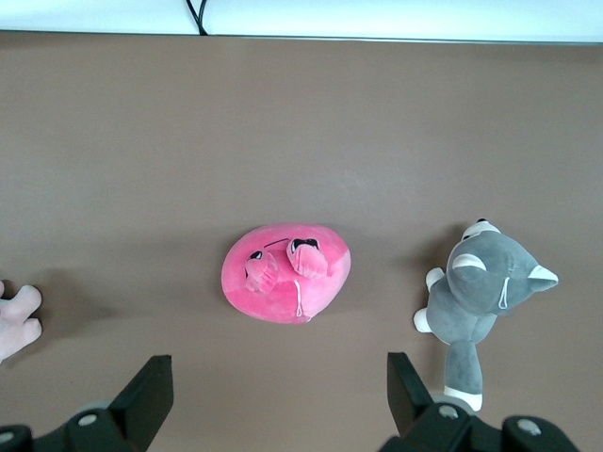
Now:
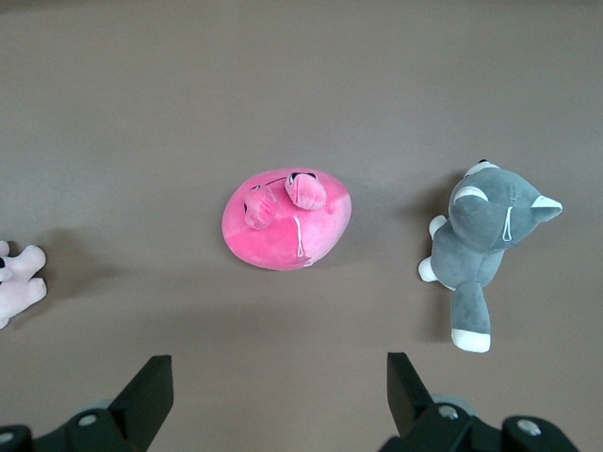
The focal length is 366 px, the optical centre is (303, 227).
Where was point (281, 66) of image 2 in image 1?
[284, 113]
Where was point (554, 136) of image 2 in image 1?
[552, 191]
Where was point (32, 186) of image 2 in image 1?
[29, 225]
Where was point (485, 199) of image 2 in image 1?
[483, 268]
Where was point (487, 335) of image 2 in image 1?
[479, 395]
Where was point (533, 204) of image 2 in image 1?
[530, 275]
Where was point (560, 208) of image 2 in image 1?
[556, 281]
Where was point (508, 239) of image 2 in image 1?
[504, 307]
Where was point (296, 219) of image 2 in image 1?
[296, 283]
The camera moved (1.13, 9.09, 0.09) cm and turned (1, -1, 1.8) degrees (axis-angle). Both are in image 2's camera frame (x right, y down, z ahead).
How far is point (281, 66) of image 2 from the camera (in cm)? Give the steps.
In image 1: (284, 113)
Lens distortion: small
Corrected for the turn = (284, 113) rotated by (-1, 1, -1.8) degrees = (287, 121)
Disparity in y = 121 - 66 = 55 px
Pixels from centre = 121 - 227 = -106 px
Depth = (focal length * move down - pixels from centre * move ahead) / disparity = (366 * 9.09 - (-106) * 0.09) / 55 = (3326.94 - (-9.54)) / 55 = 3336.48 / 55 = 60.7 cm
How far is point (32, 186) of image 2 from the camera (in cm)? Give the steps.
In image 1: (29, 225)
Lens distortion: small
Corrected for the turn = (29, 225) rotated by (-1, 1, -1.8) degrees = (39, 240)
Disparity in y = 240 - 186 = 54 px
Pixels from centre = 240 - 227 = 13 px
Depth = (focal length * move down - pixels from centre * move ahead) / disparity = (366 * 9.09 - 13 * 0.09) / 54 = (3326.94 - 1.17) / 54 = 3325.77 / 54 = 61.6 cm
